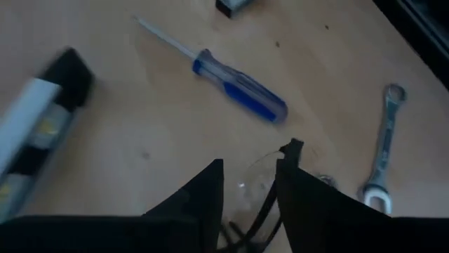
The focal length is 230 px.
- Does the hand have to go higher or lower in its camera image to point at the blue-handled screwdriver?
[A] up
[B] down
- A
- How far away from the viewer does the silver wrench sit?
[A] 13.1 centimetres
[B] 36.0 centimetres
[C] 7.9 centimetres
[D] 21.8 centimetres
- D
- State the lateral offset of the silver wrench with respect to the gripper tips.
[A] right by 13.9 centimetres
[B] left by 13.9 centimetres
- A
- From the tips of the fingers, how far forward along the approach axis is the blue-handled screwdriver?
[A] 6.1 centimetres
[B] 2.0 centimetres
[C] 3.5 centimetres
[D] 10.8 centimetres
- D
